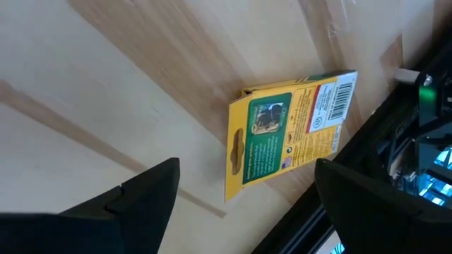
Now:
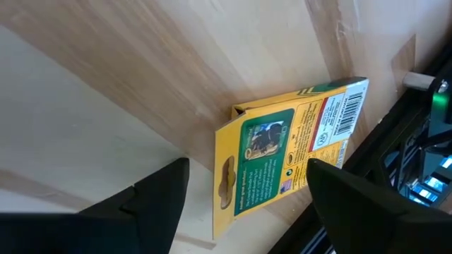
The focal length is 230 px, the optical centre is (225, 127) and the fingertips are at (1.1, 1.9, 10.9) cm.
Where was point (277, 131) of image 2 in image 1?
[278, 111]
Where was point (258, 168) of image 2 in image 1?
[262, 143]
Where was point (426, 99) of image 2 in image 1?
[414, 92]
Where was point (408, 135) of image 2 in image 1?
[398, 124]
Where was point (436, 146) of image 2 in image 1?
[428, 137]
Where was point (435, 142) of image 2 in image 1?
[425, 132]
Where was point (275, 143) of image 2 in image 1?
[276, 122]
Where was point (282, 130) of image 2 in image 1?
[282, 110]
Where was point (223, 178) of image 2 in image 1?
[235, 145]
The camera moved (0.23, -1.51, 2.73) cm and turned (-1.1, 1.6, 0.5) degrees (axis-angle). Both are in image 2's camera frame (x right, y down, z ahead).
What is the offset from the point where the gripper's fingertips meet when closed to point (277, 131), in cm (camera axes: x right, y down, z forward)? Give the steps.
In image 1: (278, 111)
Lens distortion: small
Without the rotation = (278, 111) rotated by (1.1, -1.6, -0.5) degrees = (271, 106)
Parallax in y = 106 - 131 = -25 px
Pixels from centre = 106 - 127 = -21 px
Depth = (focal length * move down - pixels from centre * move ahead) / parallax = (230 * (-1.51) - (-21) * 2.73) / (-25) = (-347.3 - (-57.33)) / (-25) = -289.97 / (-25) = 11.6 cm
Right of the camera = (x - centre x) * depth / focal length = (277 - 225) * 11.6 / 230 = 2.6 cm
Down from the camera = (y - centre y) * depth / focal length = (131 - 127) * 11.6 / 230 = 0.2 cm
Offset = (right, down, depth) - fingertips = (2.6, 0.2, 11.6) - (1.1, 1.9, 10.9) = (1.5, -1.7, 0.7) cm
Between the fingers? maybe
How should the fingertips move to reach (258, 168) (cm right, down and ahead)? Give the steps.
In image 1: (262, 143)
Lens distortion: small
Without the rotation = (262, 143) rotated by (1.1, -1.6, -0.5) degrees = (256, 138)
Parallax in y = 138 - 168 = -30 px
Pixels from centre = 138 - 127 = 11 px
Depth = (focal length * move down - pixels from centre * move ahead) / parallax = (230 * (-1.51) - 11 * 2.73) / (-30) = (-347.3 - 30.03) / (-30) = -377.33 / (-30) = 12.6 cm
Right of the camera = (x - centre x) * depth / focal length = (258 - 225) * 12.6 / 230 = 1.8 cm
Down from the camera = (y - centre y) * depth / focal length = (168 - 127) * 12.6 / 230 = 2.2 cm
Offset = (right, down, depth) - fingertips = (1.8, 2.2, 12.6) - (1.1, 1.9, 10.9) = (0.7, 0.3, 1.7) cm
Between the fingers? maybe
